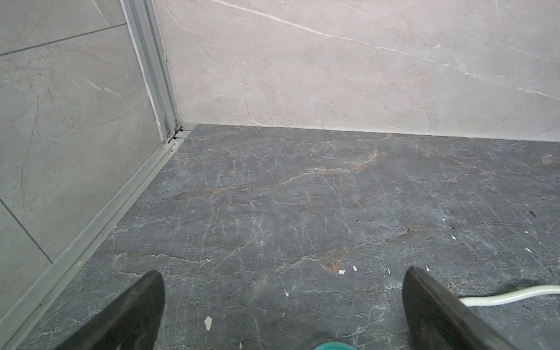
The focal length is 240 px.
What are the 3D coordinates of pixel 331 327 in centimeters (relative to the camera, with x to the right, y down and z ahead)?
(4.3, 11.8, 21.8)

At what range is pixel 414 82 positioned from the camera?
0.418m

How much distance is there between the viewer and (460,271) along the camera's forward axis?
0.249 metres

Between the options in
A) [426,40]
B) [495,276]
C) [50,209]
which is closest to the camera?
[495,276]

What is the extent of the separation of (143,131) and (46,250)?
0.725 feet

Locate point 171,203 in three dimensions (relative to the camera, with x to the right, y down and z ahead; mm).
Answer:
(-142, 33, 328)

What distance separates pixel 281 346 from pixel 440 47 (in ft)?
1.489

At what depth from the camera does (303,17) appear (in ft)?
1.245

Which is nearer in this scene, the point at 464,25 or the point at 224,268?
the point at 224,268

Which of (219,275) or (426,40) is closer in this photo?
(219,275)

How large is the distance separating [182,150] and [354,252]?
1.026 feet

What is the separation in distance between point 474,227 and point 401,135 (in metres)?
0.198

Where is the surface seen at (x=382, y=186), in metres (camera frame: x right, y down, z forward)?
(0.143, 0.013, 0.341)

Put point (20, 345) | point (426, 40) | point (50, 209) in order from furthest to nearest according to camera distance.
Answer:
point (426, 40) > point (50, 209) > point (20, 345)

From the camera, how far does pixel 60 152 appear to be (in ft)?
1.027

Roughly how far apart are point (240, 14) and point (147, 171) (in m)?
0.300

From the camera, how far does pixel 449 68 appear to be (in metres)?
0.398

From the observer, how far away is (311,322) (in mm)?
221

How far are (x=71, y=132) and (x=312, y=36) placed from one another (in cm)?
37.9

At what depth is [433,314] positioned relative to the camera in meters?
0.079

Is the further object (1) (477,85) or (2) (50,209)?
(1) (477,85)

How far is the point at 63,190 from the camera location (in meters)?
0.324

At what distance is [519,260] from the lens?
0.256 meters
